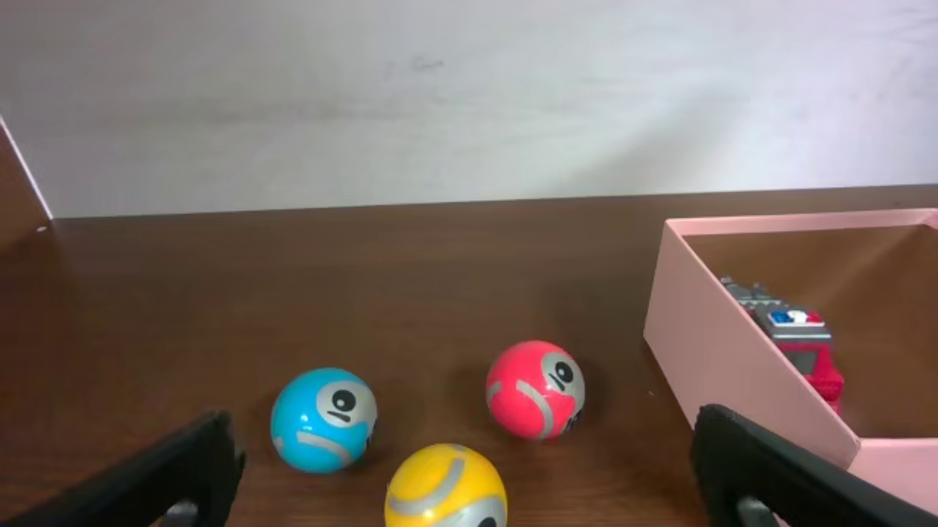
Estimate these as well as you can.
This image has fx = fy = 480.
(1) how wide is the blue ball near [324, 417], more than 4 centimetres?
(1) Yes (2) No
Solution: (1) Yes
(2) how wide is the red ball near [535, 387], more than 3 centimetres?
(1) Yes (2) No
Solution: (1) Yes
